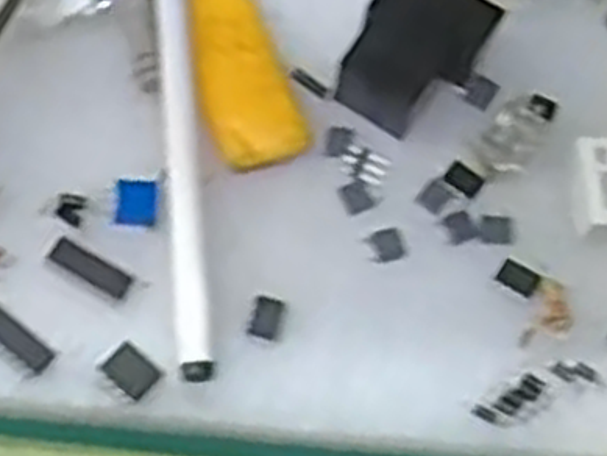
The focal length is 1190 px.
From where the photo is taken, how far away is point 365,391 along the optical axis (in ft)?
0.841

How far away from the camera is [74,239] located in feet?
0.853

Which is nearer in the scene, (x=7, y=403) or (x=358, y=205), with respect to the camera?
(x=7, y=403)

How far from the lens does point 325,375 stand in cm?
25.7

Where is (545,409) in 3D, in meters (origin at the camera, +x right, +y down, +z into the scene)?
(0.050, 0.038, 0.257)

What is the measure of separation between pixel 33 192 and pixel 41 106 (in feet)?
0.072

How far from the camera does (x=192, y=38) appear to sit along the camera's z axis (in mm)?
276

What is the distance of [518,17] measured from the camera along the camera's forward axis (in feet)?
0.973

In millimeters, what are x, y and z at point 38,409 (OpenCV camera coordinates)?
(-56, 38, 245)

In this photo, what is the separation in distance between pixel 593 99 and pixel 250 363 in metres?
0.105

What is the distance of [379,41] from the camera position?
0.270 metres

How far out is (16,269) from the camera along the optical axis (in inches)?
10.05

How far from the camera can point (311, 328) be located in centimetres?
26.1

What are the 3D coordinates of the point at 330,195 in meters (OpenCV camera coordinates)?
(0.006, -0.007, 0.273)

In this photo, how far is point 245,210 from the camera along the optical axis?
0.878 ft

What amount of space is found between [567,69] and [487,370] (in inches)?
3.13

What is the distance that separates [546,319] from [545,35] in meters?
0.073

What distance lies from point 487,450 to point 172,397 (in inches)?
2.63

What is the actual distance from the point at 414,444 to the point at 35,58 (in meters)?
0.122
